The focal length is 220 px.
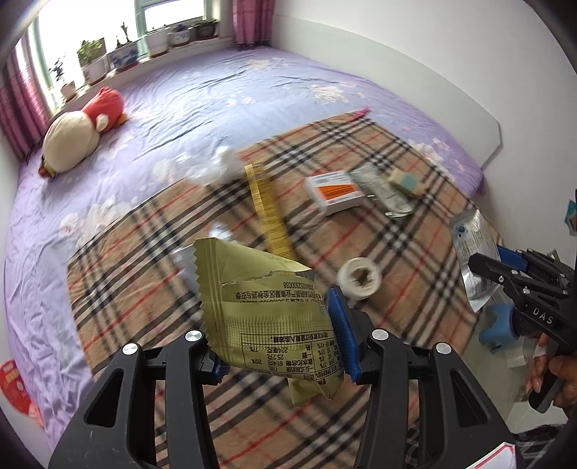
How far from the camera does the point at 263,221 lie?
22.1 centimetres

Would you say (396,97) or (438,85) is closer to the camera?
(438,85)

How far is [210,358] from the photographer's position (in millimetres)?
69

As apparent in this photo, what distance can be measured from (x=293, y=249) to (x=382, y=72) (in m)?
1.317

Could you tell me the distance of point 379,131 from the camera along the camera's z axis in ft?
1.167

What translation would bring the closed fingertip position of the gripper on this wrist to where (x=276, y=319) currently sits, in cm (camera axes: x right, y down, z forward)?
(-0.3, -0.7, -5.8)

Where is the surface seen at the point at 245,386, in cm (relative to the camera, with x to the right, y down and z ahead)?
(-3.5, 12.5, 15.3)

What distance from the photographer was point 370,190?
0.859ft

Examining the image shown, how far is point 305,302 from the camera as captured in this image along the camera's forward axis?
7.9 centimetres

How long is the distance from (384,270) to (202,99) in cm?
107.2

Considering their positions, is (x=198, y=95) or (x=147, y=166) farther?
(x=198, y=95)

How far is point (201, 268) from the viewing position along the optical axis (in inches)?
2.85

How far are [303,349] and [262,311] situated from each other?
0.065 feet

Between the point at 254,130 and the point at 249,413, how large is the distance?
0.804 m

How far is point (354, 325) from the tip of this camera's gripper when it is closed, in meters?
0.056

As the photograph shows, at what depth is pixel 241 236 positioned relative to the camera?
0.741 feet

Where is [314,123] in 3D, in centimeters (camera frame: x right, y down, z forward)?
(4.7, -19.9, 34.9)

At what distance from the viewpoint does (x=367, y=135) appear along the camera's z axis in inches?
13.55

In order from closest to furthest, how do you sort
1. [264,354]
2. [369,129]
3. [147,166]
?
[264,354]
[369,129]
[147,166]

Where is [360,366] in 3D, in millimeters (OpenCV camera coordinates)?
(25, 45, 65)

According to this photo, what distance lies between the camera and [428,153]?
2.516ft

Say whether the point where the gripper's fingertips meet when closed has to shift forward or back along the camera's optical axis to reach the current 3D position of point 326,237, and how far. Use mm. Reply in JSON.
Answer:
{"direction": "forward", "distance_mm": 100}

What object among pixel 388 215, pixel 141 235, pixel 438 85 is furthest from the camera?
pixel 438 85

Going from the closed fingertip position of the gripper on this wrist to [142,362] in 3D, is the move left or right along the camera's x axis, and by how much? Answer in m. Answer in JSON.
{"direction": "left", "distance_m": 0.052}

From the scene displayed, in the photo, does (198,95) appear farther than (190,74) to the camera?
No

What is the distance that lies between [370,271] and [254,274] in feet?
0.516

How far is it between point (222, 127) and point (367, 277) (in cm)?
76.3
